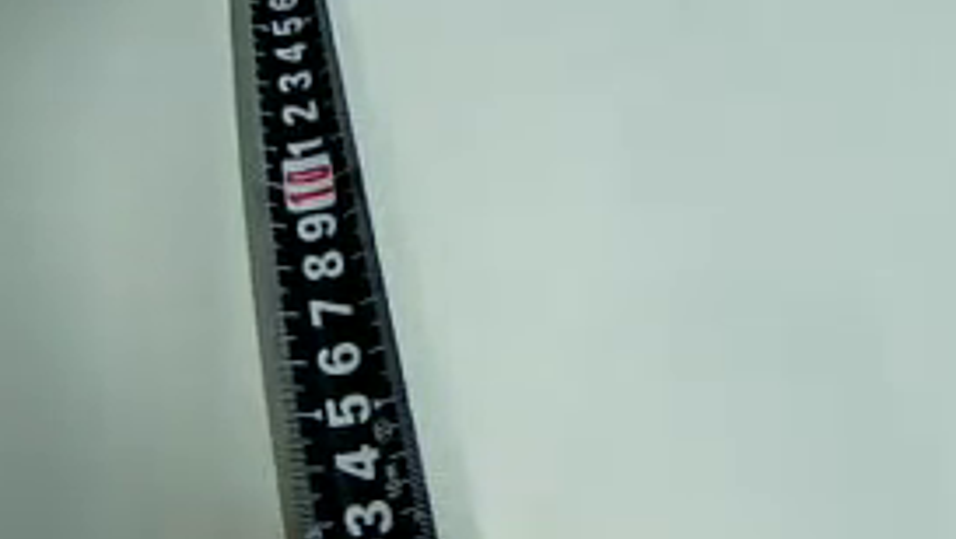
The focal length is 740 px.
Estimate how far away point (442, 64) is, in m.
0.190
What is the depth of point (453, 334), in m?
0.154
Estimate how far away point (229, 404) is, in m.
0.148
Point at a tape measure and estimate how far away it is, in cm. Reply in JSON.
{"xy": [355, 484], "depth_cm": 12.0}
